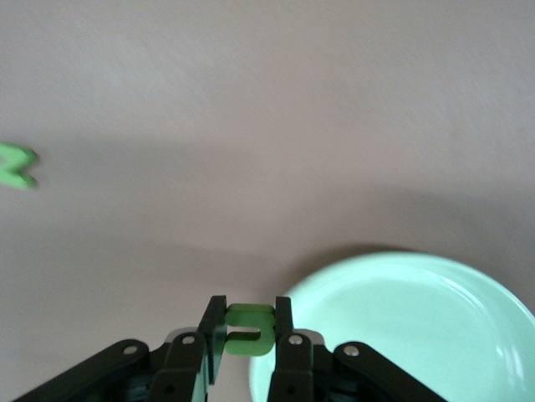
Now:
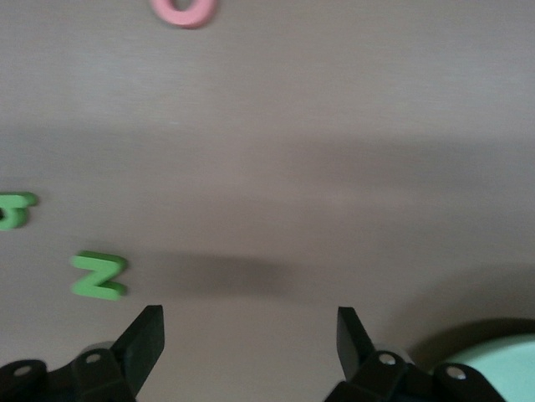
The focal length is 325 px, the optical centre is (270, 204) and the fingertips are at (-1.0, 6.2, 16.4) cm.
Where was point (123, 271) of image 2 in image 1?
[33, 164]
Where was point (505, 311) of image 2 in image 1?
[370, 236]
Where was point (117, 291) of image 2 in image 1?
[26, 181]
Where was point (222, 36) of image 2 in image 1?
out of view
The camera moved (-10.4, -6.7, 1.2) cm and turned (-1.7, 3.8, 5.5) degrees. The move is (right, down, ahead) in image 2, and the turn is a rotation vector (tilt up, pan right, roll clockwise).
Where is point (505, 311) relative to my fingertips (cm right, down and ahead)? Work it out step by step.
Same point in image 1: (370, 236)
Lens distortion: small
Without the rotation = (370, 236) rotated by (1.7, -3.8, -5.5) degrees = (349, 217)
Parallax in x = 349 - 505 = -156 px
Pixels from centre = 349 - 270 = 79 px
Depth = (focal length · move right - pixels from centre · move ahead) / parallax = (325 · (-10.4) - 79 · 1.2) / (-156) = (-3380 - 94.8) / (-156) = -3474.8 / (-156) = 22.3 cm
Right of the camera ≈ 16.4 cm
Down from the camera ≈ 7.4 cm
From the fingertips = (right, down, depth) - fingertips = (16.4, 7.4, 22.3) - (-1.0, 6.2, 16.4) = (17.4, 1.2, 5.9) cm
Between the fingers? no
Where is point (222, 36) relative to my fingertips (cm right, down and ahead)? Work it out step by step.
Same point in image 1: out of view, so can't triangulate
Estimated depth ≈ 18.4 cm
Right of the camera = (x - centre x) · depth / focal length = (222 - 270) · 18.4 / 325 = -2.7 cm
Down from the camera = (y - centre y) · depth / focal length = (36 - 204) · 18.4 / 325 = -9.5 cm
From the fingertips = (right, down, depth) - fingertips = (-2.7, -9.5, 18.4) - (-1.0, 6.2, 16.4) = (-1.7, -15.7, 2.0) cm
Between the fingers? no
